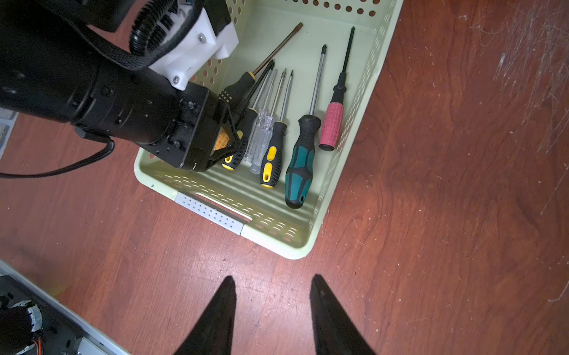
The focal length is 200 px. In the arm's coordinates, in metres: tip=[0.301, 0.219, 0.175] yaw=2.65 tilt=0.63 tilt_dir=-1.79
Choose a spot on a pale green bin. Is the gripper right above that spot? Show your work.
Pale green bin: pixel (276, 233)
Where the gripper would land: (297, 252)
Offset right in the image ≈ -0.021 m
Offset up in the image ≈ 0.012 m
Image right, in the arm's axes = (cos(yaw), sin(yaw)) = (cos(2.65), sin(2.65)) = (-0.882, 0.472)
Image up, in the arm's axes = (-sin(yaw), cos(yaw)) = (-0.472, -0.882)
Move = offset right × image right + offset up × image up = -0.021 × (-0.882, 0.472) + 0.012 × (-0.472, -0.882) = (0.013, -0.020) m
Target = tip + move = (0.301, 0.219) + (0.013, -0.020) = (0.314, 0.199) m
Length of the move = √(0.013² + (-0.020)²) = 0.024 m
Lined up (within 0.02 m)? 0.024 ≥ 0.02, so no
